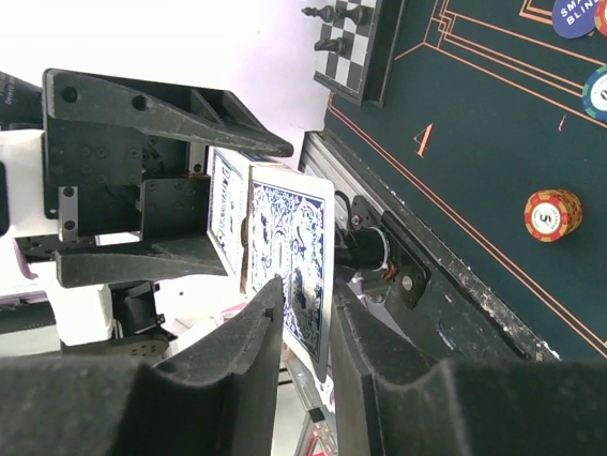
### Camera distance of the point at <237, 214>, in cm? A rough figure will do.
22 cm

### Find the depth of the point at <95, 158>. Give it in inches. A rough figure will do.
9 in

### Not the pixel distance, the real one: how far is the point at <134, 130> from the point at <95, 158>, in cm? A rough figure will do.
3 cm

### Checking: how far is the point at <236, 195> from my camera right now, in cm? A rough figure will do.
22 cm

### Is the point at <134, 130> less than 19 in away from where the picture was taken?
Yes

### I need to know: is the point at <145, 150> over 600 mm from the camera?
No

